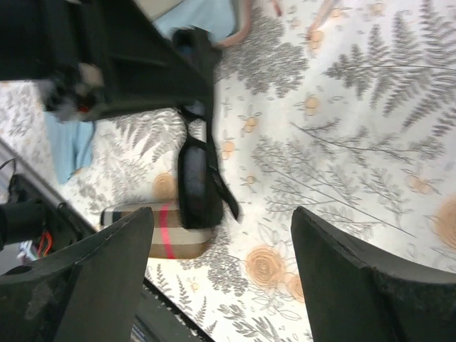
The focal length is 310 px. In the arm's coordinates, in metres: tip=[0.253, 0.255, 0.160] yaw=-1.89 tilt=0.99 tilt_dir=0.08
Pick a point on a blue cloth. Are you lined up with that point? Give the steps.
Blue cloth: pixel (69, 133)
Going straight down, the gripper lands at: (308, 194)
Error right in the picture ≈ -0.349 m
Error up in the picture ≈ 0.083 m
Picture right, in the arm's axes = (cos(yaw), sin(yaw)) = (cos(-1.89), sin(-1.89)) = (-0.314, -0.949)
Picture up, in the arm's axes = (-sin(yaw), cos(yaw)) = (0.949, -0.314)
Move = error right * picture right + error up * picture up = -0.349 * (-0.314, -0.949) + 0.083 * (0.949, -0.314) = (0.188, 0.305) m
New position = tip + move = (0.253, 0.255) + (0.188, 0.305) = (0.441, 0.560) m
Length of the move = sqrt(0.188^2 + 0.305^2) = 0.358 m
Lined up (within 0.02 m)? 0.358 >= 0.02, so no
